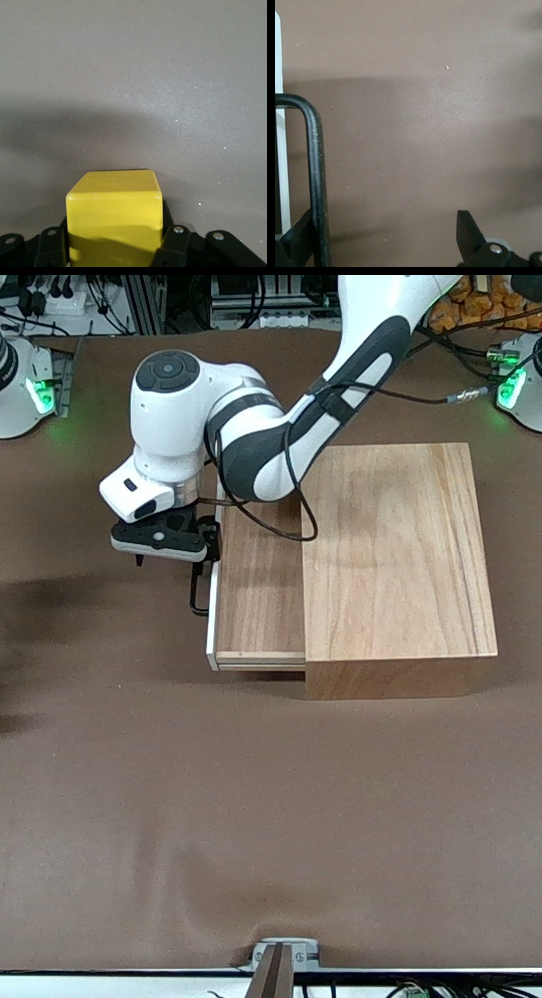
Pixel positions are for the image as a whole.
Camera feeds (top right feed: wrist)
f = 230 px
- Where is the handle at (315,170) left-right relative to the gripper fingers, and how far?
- The TCP must translate sideways to align with the handle at (315,170), by 4.0 cm to the left.
